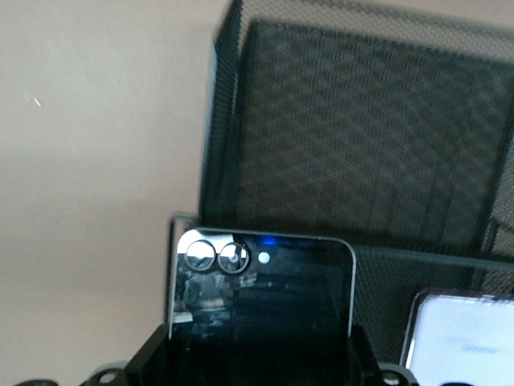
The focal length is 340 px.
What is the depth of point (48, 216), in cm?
30.8
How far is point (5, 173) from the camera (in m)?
0.298
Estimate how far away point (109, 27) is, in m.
0.276
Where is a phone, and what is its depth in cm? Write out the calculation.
Position in the image: (260, 303)
Endpoints: (169, 324), (348, 335)
Span in the image = √((348 − 169)² + (335 − 324)²) = 179 px
Real span ≈ 7.6 cm
Depth = focal length × real span / span in the image = 340 × 7.6 / 179 = 14.4 cm
